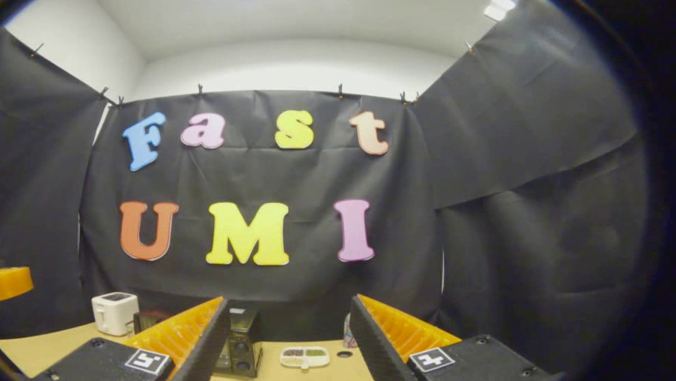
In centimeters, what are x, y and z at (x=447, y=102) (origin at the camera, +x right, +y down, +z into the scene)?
(66.1, -57.6, 123.1)

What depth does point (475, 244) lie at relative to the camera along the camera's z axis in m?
0.906

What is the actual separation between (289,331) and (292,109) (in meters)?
1.299

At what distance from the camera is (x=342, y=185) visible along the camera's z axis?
119.0 cm

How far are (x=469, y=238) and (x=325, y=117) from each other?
1.036 m

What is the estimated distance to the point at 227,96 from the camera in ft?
4.090

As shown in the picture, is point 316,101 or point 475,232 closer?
point 475,232

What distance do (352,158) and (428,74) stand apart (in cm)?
183.2

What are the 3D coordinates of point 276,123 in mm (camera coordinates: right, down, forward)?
(-322, -420, 1256)

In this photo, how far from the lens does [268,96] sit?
1.315 metres

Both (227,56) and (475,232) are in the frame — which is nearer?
(475,232)

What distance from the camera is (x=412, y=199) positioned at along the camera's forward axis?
121.1 cm

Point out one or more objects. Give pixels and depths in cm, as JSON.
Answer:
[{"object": "white divided dish", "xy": [304, 357], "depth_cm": 62.1}]

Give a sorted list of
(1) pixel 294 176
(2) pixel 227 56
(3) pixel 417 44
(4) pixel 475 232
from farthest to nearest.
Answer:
(3) pixel 417 44, (2) pixel 227 56, (1) pixel 294 176, (4) pixel 475 232

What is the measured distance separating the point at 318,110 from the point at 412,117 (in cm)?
62.2

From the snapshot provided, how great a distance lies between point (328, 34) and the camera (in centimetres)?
219.3

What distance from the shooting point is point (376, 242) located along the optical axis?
3.630 feet

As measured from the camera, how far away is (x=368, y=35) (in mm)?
2280
